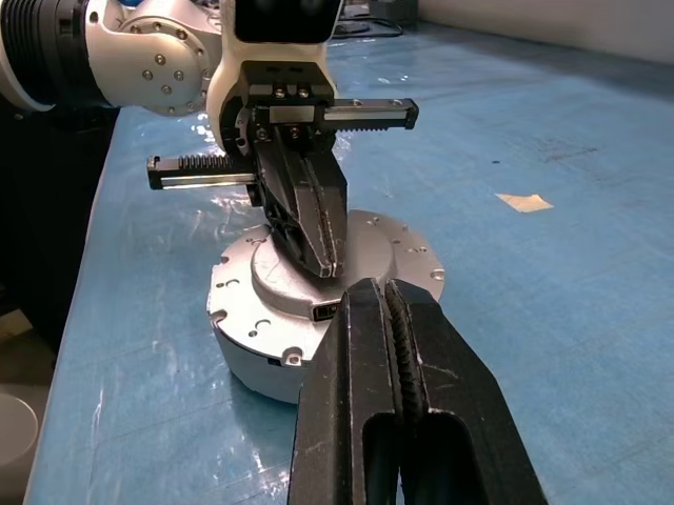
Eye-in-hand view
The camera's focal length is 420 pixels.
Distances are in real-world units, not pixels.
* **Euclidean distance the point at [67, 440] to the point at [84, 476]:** 19 mm
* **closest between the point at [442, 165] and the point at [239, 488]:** The point at [239, 488]
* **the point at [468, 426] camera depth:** 58 mm
